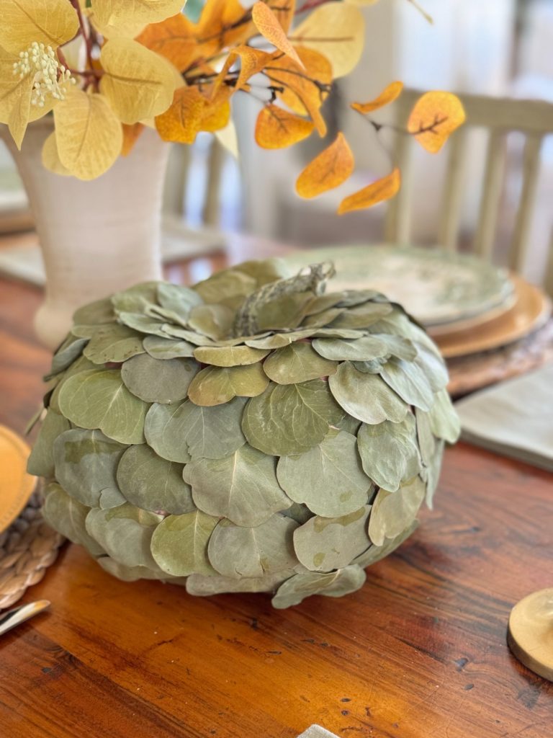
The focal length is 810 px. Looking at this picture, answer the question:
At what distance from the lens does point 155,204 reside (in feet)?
2.50

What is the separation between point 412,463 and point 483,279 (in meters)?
0.58

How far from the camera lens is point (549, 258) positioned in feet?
4.25

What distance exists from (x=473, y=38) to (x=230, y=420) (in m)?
3.59

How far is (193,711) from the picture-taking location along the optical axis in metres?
0.47

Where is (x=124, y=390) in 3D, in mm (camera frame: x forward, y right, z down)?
(516, -98, 14)

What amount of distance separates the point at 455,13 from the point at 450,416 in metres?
3.33

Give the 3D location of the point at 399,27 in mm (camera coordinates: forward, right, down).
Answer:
(3189, 489, -1351)

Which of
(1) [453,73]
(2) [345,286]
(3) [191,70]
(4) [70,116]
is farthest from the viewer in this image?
(1) [453,73]

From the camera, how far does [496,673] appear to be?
19.4 inches

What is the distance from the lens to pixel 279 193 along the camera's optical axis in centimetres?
348

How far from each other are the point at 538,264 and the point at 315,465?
298 centimetres

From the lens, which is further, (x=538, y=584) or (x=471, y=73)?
(x=471, y=73)

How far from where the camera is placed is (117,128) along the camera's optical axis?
56 centimetres

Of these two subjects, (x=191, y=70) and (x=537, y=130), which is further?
(x=537, y=130)

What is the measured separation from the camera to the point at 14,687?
1.62 ft

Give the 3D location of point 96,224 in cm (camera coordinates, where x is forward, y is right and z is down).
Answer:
(73, -16, -13)

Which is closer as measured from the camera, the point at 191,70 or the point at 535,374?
the point at 191,70

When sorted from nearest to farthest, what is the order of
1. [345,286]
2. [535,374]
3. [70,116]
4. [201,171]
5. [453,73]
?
[70,116] → [535,374] → [345,286] → [453,73] → [201,171]

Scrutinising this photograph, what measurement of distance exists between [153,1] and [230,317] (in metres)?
0.23

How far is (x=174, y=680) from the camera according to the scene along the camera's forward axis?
496mm

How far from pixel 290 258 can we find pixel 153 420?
2.17 feet

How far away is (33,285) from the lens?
1270 millimetres
